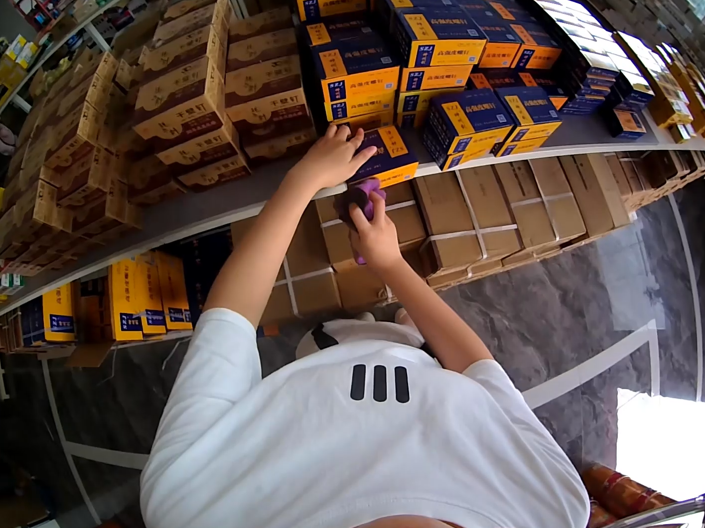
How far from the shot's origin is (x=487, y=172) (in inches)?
33.49

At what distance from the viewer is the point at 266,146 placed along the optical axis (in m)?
0.517

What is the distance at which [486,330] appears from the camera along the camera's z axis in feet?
5.140

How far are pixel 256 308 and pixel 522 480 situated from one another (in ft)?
1.206

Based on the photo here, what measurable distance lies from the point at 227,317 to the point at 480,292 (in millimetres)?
1466

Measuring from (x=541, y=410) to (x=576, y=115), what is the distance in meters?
1.692

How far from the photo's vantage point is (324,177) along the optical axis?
42.4 centimetres

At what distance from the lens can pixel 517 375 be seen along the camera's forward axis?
1509mm

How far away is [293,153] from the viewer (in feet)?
1.965

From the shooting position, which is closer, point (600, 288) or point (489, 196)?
point (489, 196)

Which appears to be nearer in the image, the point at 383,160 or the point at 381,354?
the point at 381,354

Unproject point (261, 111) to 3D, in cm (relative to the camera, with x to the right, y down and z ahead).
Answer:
(-15.4, -25.6, 45.3)

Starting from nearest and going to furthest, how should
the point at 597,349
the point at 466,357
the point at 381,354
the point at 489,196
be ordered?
the point at 381,354, the point at 466,357, the point at 489,196, the point at 597,349

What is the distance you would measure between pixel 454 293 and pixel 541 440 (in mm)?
1374

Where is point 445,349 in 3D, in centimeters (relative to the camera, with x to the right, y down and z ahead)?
(14.0, 12.9, 43.3)

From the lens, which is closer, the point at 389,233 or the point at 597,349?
the point at 389,233

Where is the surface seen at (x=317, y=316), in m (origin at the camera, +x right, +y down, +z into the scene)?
(-0.159, 0.237, 1.374)

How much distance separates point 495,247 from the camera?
0.799 m

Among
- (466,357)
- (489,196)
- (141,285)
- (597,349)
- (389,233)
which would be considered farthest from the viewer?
(597,349)

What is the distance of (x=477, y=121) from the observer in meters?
0.443

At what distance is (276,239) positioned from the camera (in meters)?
0.400

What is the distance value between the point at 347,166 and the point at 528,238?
0.653 meters

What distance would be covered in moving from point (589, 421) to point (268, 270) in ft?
7.744
